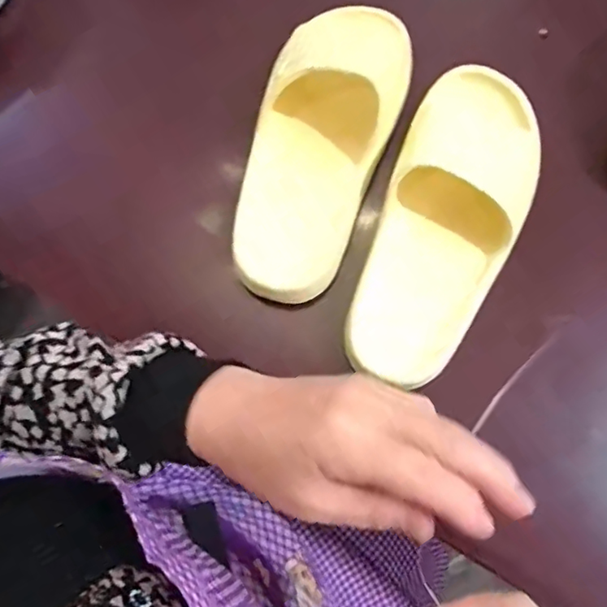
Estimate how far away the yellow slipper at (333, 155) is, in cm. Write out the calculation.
Edge pixels: (371, 7), (256, 296)
Actual span across the line of sight ≈ 22.9 cm
Span in pixels = √((371 − 256)² + (296 − 7)²) = 311 px
Focal length ≈ 550 px
Depth = focal length × actual span / span in pixels = 550 × 22.9 / 311 = 40.5 cm
